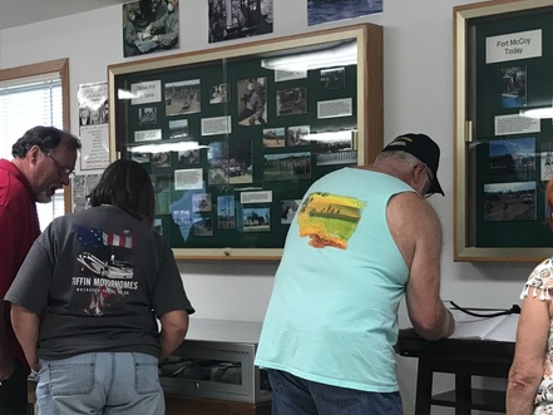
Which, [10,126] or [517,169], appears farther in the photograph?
[10,126]

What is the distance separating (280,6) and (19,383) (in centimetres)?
178

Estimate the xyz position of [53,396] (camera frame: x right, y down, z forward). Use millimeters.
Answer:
(-668, 569, 2954)

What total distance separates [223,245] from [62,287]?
127 centimetres

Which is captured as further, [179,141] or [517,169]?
[179,141]

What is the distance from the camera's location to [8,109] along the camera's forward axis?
17.1 ft

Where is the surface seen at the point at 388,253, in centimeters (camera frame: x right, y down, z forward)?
(31, 13, 272)

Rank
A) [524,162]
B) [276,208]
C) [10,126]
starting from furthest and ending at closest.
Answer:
[10,126]
[276,208]
[524,162]

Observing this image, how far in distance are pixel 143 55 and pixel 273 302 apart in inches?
76.7

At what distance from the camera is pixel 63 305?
2978mm

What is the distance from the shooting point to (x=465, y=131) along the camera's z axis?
11.1ft

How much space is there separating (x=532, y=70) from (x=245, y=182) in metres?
1.33

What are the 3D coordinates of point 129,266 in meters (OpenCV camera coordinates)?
(-0.45, 0.18, 3.03)

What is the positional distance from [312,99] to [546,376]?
1885 millimetres

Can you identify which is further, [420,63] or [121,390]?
[420,63]

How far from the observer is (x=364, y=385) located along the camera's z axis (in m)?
2.69

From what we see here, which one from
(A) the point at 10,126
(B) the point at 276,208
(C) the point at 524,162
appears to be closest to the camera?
(C) the point at 524,162

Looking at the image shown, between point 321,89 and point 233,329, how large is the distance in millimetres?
976

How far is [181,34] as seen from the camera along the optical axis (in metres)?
4.37

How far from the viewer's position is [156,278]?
3.10 meters

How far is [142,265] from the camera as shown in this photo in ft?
10.0

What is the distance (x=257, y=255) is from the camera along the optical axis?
403 centimetres

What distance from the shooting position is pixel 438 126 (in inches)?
139
